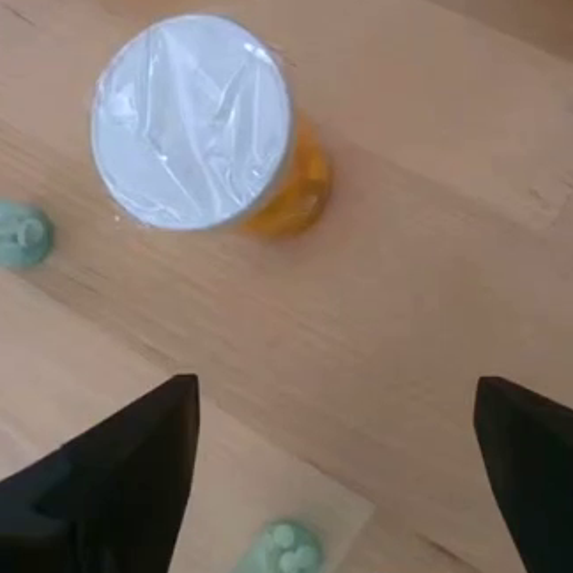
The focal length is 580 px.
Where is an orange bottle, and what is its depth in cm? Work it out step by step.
Location: (200, 126)
Opposite edges: (107, 190), (291, 94)
Size in the image = sqrt((291 - 107)**2 + (190 - 94)**2) = 208 px
Physical size ~ 4.4 cm
Depth = focal length * physical size / size in the image = 580 * 4.4 / 208 = 12.3 cm
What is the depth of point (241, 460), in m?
0.188
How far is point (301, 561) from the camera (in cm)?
17.7
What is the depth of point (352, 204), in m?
0.178
